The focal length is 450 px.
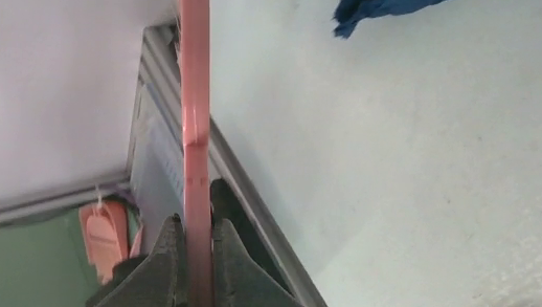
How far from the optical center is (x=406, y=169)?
0.256m

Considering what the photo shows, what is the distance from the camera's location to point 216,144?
0.426 metres

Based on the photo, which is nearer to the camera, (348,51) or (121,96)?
(348,51)

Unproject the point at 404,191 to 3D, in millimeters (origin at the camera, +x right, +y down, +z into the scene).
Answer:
(72, 21, 259)

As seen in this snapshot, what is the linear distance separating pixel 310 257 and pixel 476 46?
19.2 cm

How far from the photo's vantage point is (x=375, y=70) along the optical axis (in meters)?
0.259

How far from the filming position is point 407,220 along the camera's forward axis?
0.261 meters

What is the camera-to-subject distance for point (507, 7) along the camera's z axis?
19.8cm

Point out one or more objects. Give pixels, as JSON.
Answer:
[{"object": "pink brush", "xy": [197, 81]}]

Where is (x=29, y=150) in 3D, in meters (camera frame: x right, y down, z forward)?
(-0.326, -0.005, 0.572)

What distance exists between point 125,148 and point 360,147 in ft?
1.588

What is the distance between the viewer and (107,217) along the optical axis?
72.0cm

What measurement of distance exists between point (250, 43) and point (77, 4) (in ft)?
0.718

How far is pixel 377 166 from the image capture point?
0.892ft

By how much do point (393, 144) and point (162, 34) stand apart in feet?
1.138

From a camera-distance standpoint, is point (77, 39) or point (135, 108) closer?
point (77, 39)

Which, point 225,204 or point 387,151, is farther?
point 225,204

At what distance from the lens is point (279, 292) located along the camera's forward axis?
0.090m
